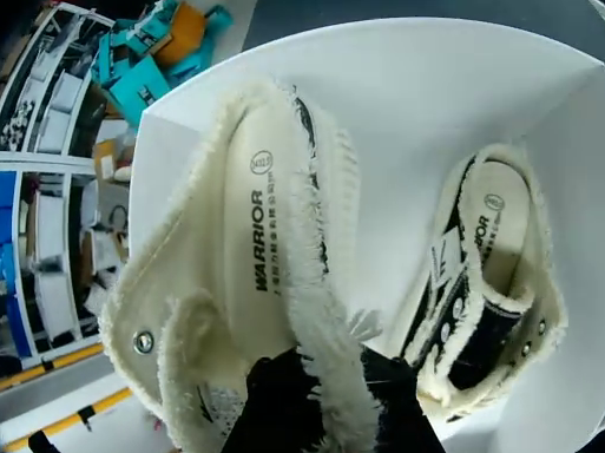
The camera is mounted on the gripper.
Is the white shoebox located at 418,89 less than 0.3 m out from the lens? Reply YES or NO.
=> YES
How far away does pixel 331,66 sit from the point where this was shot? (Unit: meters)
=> About 0.120 m
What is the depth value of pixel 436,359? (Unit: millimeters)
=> About 113 mm
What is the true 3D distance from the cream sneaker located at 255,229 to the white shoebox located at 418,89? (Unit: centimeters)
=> About 13.4 cm
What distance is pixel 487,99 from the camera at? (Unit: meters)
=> About 0.122 m
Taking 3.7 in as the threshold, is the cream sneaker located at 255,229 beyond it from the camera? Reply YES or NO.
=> YES
